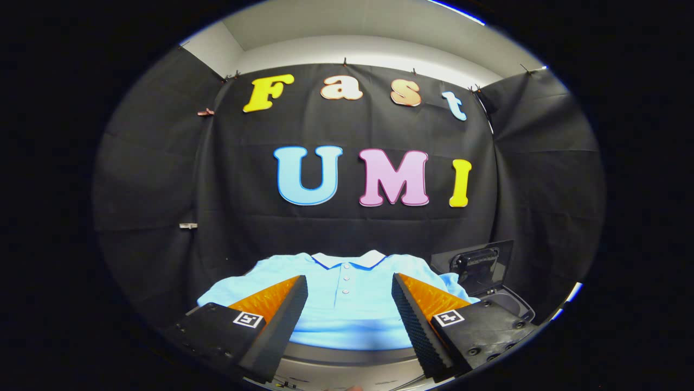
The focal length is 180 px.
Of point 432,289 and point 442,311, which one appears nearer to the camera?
point 442,311

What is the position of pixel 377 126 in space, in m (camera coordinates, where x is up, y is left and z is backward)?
(0.448, -0.140, -0.827)

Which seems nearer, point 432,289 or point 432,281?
point 432,289

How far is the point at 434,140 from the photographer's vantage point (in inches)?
33.56

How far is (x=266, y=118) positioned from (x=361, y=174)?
62.2cm

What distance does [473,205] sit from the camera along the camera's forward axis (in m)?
0.875

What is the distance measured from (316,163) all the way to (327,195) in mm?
184

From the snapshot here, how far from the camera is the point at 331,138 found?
80.8 cm

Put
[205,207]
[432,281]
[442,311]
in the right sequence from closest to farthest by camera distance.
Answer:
[442,311] → [432,281] → [205,207]

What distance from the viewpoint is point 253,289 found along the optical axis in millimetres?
208

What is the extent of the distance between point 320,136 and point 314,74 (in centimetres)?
53.1

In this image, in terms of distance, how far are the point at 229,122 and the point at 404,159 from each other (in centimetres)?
101.5

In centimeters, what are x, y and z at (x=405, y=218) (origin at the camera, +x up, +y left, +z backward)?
(-8.7, -27.3, -84.3)

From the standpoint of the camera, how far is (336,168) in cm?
81.4

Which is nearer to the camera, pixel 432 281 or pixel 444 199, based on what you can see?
pixel 432 281

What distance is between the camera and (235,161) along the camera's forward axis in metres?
0.761

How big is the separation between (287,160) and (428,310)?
84.6cm

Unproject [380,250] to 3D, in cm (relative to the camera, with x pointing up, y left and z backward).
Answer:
(-26.3, -14.7, -83.4)

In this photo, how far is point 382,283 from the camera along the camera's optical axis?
26.4cm

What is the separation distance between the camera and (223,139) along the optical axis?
2.452ft

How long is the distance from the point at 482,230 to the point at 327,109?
48.07 inches

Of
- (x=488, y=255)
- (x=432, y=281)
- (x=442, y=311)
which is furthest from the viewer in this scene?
(x=488, y=255)

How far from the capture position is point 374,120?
0.825 metres
